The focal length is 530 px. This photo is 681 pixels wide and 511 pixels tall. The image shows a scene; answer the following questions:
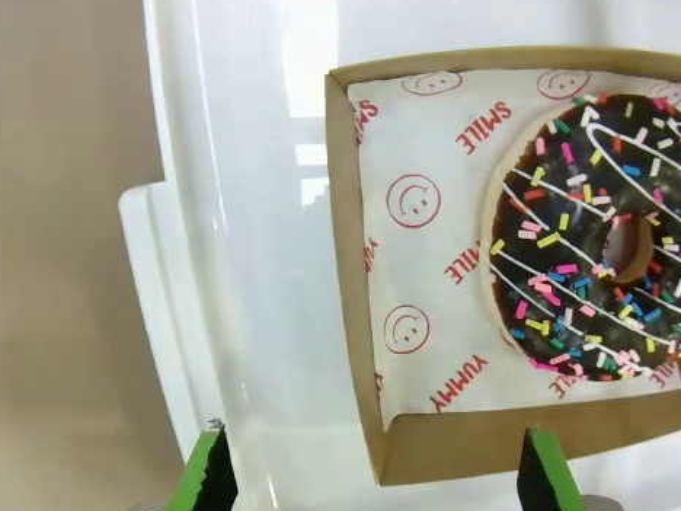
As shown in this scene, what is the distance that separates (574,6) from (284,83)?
104mm

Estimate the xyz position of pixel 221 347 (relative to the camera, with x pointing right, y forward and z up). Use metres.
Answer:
(-0.041, 0.177, -0.031)

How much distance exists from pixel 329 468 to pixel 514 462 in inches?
2.86

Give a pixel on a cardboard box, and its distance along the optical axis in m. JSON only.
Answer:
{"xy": [467, 446], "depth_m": 0.182}

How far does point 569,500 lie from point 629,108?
0.109 meters

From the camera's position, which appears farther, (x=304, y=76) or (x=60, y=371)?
(x=60, y=371)

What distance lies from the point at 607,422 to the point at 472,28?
151mm

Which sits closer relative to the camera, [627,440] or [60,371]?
[627,440]

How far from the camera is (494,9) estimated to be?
0.159 meters

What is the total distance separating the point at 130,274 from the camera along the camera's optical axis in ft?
0.617

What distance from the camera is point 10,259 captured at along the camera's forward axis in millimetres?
186

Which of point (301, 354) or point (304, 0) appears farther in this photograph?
point (301, 354)

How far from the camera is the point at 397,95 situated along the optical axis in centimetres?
16.6

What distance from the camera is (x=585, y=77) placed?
0.158 meters

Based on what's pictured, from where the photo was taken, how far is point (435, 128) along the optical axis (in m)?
0.169

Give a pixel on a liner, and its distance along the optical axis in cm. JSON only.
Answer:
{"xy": [425, 224], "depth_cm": 17.6}

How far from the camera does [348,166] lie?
16.4 cm

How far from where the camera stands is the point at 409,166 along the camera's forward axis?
17.1cm

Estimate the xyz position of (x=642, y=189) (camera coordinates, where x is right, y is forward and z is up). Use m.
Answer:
(0.087, 0.135, 0.020)
